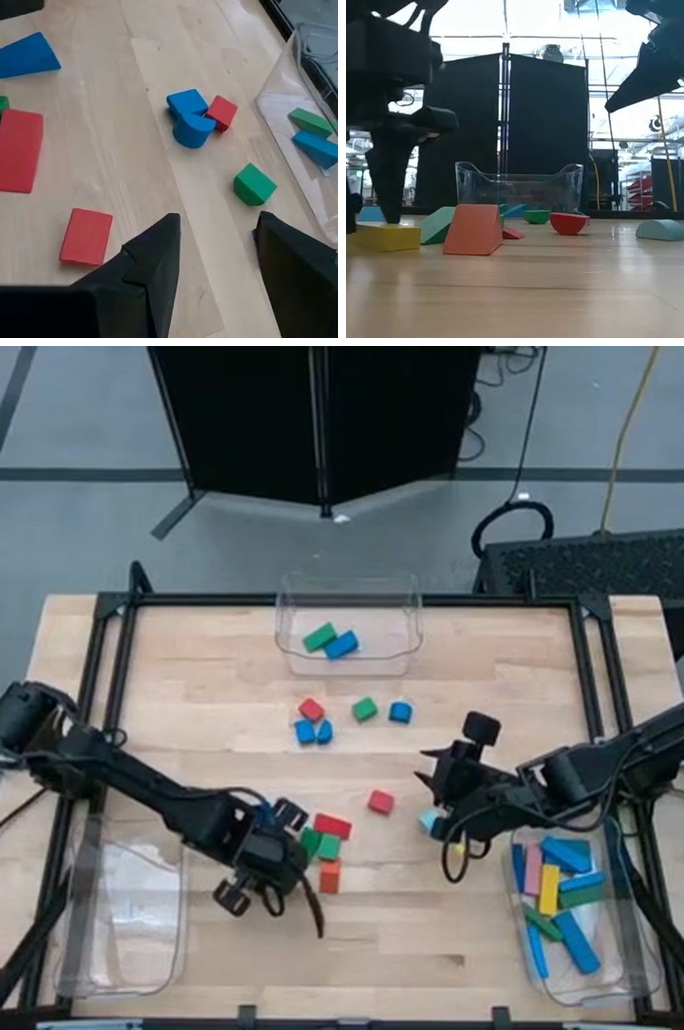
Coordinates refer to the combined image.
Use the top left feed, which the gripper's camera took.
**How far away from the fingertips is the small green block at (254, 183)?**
I estimate 0.20 m.

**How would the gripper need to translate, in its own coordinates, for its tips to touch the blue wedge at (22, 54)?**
Looks like 0.18 m left, 0.06 m up and 0.21 m forward.

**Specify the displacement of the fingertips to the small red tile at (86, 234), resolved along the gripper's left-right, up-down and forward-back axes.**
0.09 m left, 0.06 m down and 0.09 m forward to get there.

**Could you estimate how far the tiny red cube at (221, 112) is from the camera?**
Roughly 0.34 m from the viewpoint.

